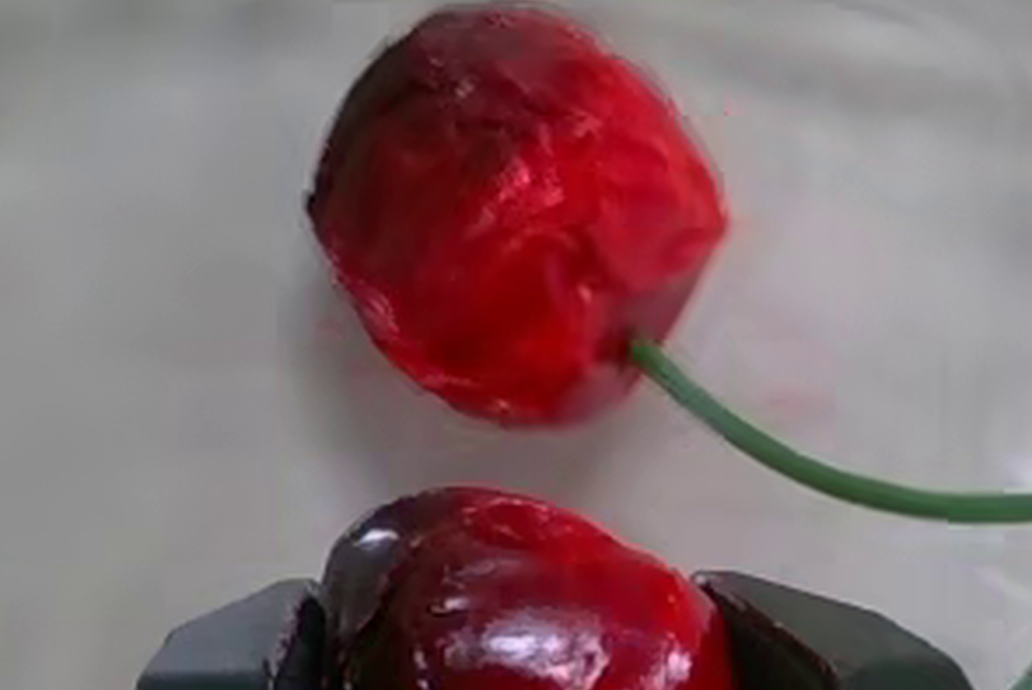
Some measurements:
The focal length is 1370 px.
Operator: Would a 6.8 cm slot accommodate the red cherry at (x=516, y=201) widthwise?
Robot: Yes
Operator: Along the viewing direction, how far away is the red cherry at (x=516, y=201)? Report lengths in cm.
Robot: 10.3
